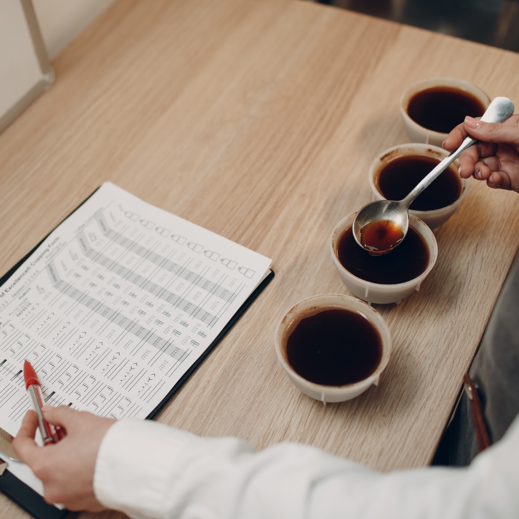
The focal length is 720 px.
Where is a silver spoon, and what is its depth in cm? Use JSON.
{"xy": [401, 207], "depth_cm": 63.0}
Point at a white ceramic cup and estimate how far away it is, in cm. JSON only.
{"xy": [312, 310], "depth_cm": 59.1}
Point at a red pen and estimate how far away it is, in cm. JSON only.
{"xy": [39, 404], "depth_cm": 58.3}
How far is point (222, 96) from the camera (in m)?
0.81
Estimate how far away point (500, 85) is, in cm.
78.1
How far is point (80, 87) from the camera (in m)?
0.84
